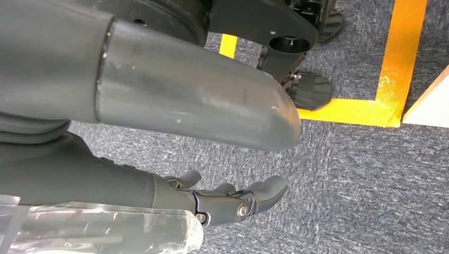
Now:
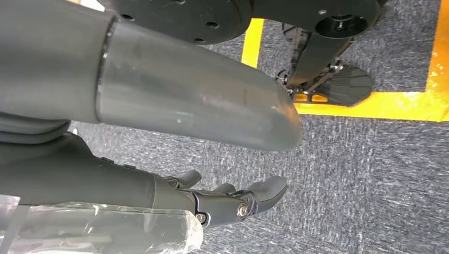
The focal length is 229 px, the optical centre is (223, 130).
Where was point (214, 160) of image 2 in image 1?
[188, 157]
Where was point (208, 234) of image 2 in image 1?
hidden
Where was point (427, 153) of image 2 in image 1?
[374, 154]
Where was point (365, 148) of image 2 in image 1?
[324, 149]
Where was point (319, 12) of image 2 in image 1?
[270, 32]
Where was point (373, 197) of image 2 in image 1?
[329, 193]
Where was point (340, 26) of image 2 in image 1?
[291, 43]
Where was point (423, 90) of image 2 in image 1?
[374, 99]
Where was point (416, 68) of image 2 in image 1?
[369, 79]
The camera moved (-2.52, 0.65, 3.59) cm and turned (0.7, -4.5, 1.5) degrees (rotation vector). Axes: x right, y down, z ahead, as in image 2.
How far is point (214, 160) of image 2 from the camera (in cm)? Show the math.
Match in image 1: (188, 157)
Lens distortion: small
Corrected for the turn = (188, 157) rotated by (-0.7, 4.5, -1.5) degrees = (207, 160)
Shift in x = 207 - 214 = -7 px, too small to triangulate
Depth: about 80.6 cm
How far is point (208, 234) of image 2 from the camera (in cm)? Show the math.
Match in image 1: hidden, so can't triangulate
Depth: about 79.0 cm
